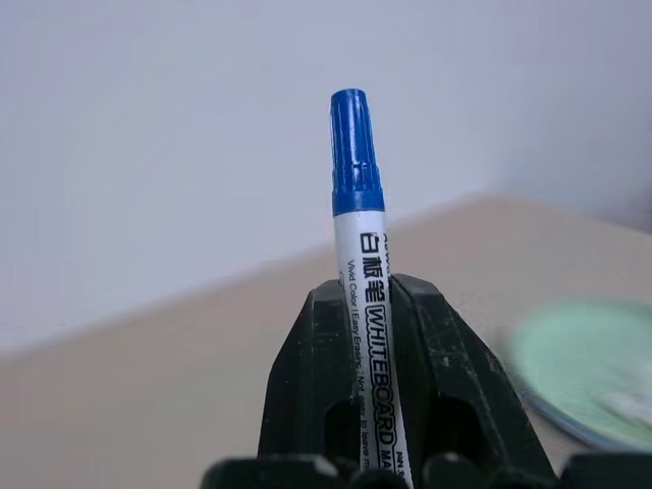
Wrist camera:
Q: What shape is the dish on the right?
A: It looks round, though part of it is out of view.
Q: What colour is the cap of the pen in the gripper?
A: The cap is blue.
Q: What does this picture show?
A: A black gripper is holding a whiteboard marker upright above a pale brown surface, with a light green round dish off to the right and a plain pale wall behind.
Q: Compute the depth of pixel 366,269 in camera coordinates.
A: 93 millimeters.
Q: How much deeper does pixel 550,361 sit in the image than the blue-capped marker near 358,246?
A: 279 millimeters.
Q: distance camera pixel 337,204
A: 97 millimeters.
